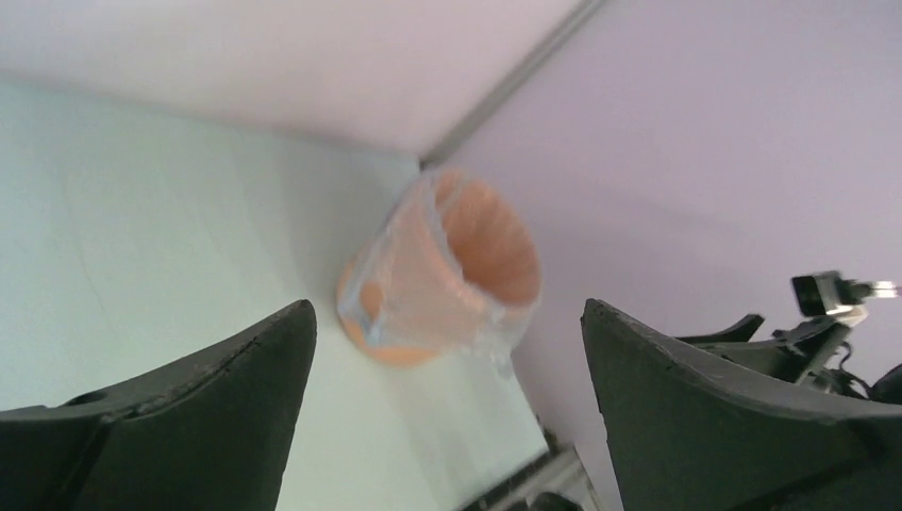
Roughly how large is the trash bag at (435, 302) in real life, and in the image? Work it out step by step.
Physical span ≈ 31.2 cm
Opposite edges: (389, 363), (509, 207)
Span in the image = √((509 - 389)² + (363 - 207)²) = 197 px
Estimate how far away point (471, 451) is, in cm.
75.4
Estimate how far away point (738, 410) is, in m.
0.069
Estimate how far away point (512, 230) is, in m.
0.742
